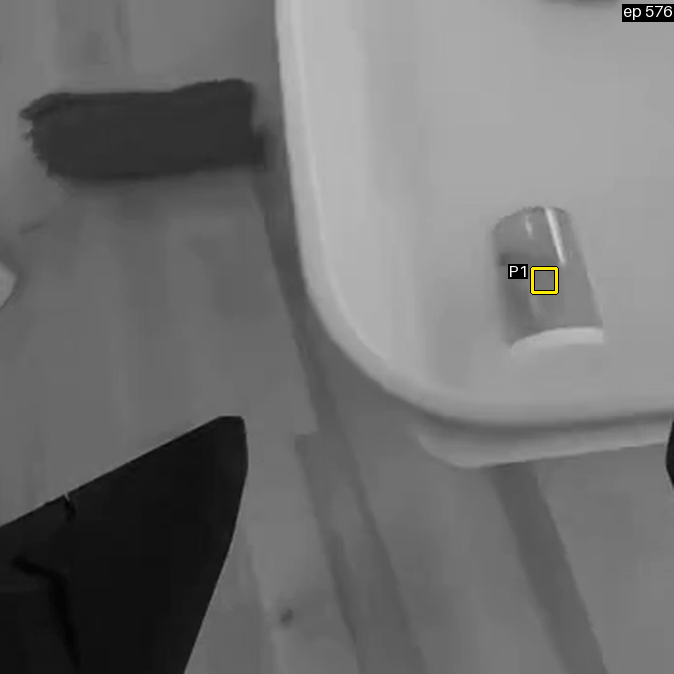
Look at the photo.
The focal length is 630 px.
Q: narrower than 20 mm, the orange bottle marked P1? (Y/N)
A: N
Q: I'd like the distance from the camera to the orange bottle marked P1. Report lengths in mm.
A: about 278 mm
